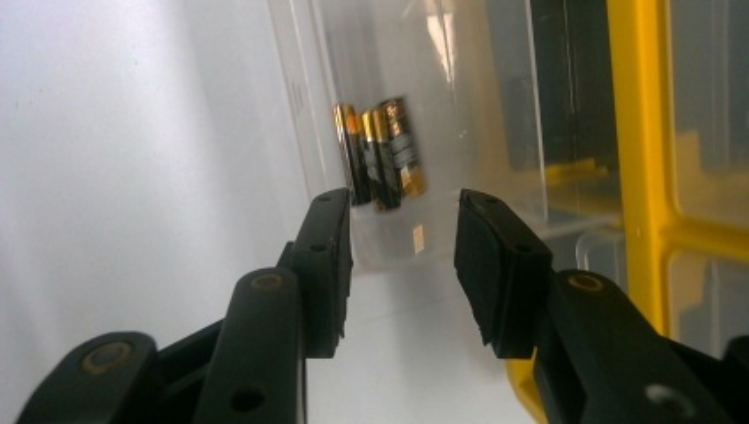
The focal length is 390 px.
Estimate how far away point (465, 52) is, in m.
0.21
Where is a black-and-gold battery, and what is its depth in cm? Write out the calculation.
Location: (378, 154)
Edges: (372, 109), (389, 209)
Apparent size = sqrt((389 - 372)^2 + (209 - 109)^2) = 101 px
Actual size ≈ 5.3 cm
Depth = focal length * actual size / apparent size = 390 * 5.3 / 101 = 20.5 cm
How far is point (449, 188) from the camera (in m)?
0.23
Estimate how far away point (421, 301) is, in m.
0.24
